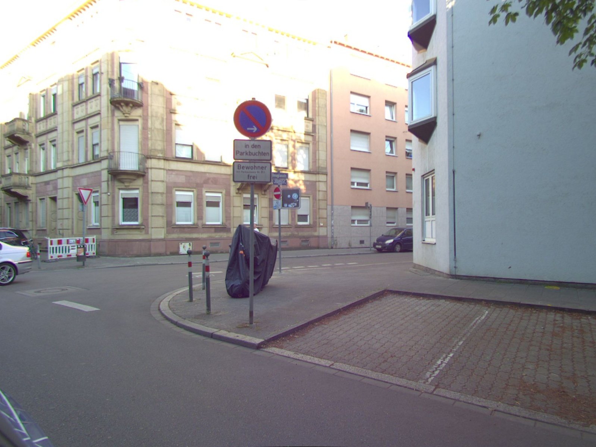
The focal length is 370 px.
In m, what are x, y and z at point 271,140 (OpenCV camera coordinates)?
(-0.40, -1.23, 5.63)

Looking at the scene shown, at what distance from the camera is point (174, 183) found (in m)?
20.4

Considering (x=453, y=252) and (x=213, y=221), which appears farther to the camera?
(x=213, y=221)

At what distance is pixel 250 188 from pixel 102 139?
8.30m

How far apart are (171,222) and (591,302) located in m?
18.3

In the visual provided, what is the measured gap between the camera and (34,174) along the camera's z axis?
25.6m

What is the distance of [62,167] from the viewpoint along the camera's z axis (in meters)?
22.8

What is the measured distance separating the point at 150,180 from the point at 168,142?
7.48ft

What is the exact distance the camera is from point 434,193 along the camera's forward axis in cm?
1121

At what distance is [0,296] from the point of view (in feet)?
28.2

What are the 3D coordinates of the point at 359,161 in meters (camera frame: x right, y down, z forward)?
(4.54, -4.42, 27.33)

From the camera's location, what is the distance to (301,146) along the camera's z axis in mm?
24976

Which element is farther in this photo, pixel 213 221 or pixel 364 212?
pixel 364 212

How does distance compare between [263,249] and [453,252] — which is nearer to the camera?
[263,249]

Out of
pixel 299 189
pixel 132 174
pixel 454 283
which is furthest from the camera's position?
pixel 132 174

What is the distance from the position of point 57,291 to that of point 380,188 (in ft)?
75.4

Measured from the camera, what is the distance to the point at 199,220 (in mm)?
21128

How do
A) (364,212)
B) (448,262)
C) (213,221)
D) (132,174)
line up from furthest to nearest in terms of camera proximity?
(364,212) > (213,221) > (132,174) > (448,262)

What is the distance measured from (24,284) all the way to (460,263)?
11.9 metres

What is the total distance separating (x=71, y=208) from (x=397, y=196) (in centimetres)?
2250

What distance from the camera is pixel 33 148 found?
1010 inches

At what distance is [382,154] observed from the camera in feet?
93.7

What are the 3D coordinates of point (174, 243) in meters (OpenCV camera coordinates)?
(-6.69, 1.04, 20.27)
